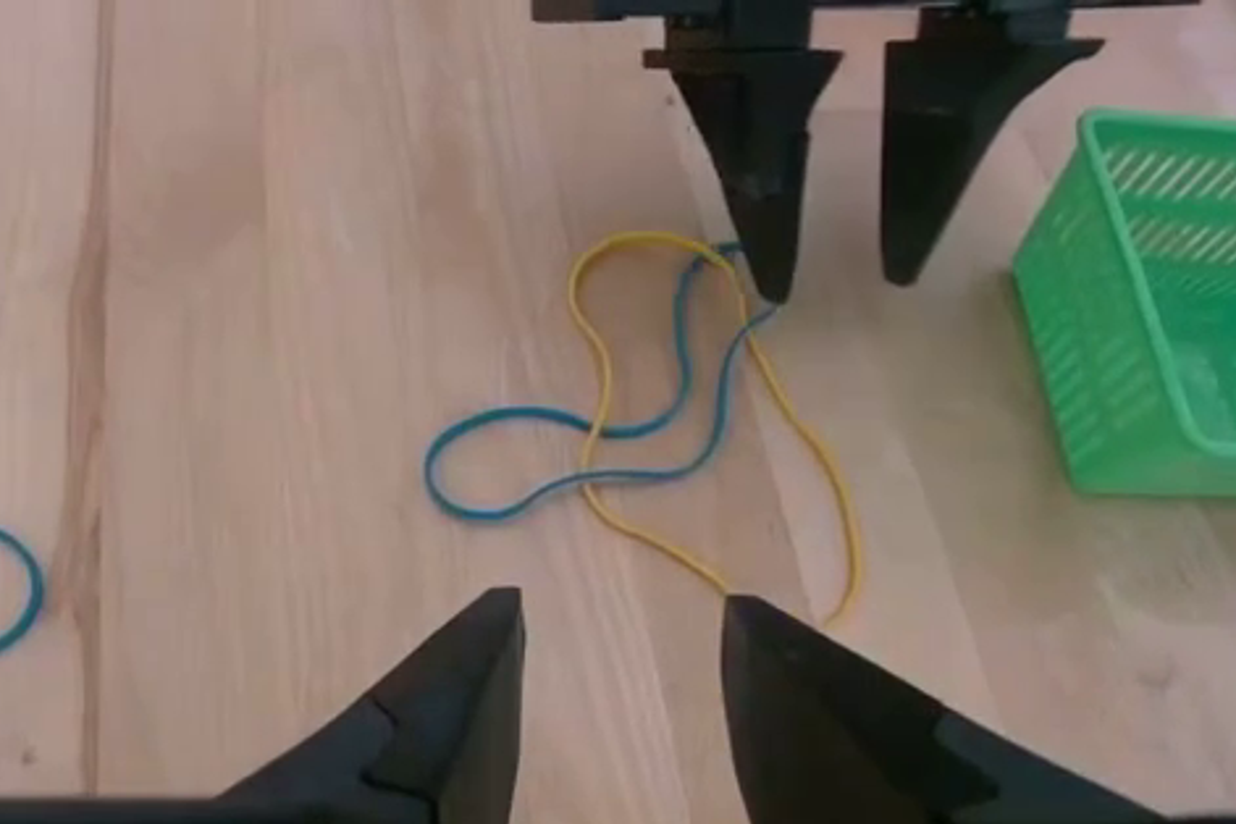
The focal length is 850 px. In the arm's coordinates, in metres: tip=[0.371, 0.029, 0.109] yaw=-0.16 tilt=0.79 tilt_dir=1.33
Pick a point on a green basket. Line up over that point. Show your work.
Green basket: at (1203, 258)
Where the gripper would land: (554, 739)
Offset right in the image ≈ 0.228 m
Offset up in the image ≈ 0.165 m
Image right, in the arm's axes = (cos(yaw), sin(yaw)) = (cos(-0.16), sin(-0.16)) = (0.987, -0.159)
Image up, in the arm's axes = (-sin(yaw), cos(yaw)) = (0.159, 0.987)
Move = offset right × image right + offset up × image up = 0.228 × (0.987, -0.159) + 0.165 × (0.159, 0.987) = (0.251, 0.127) m
Goal = tip + move = (0.371, 0.029) + (0.251, 0.127) = (0.622, 0.156) m
Distance to move = √(0.251² + 0.127²) = 0.281 m
Lined up to begin with (within 0.02 m)? 0.281 ≥ 0.02, so no
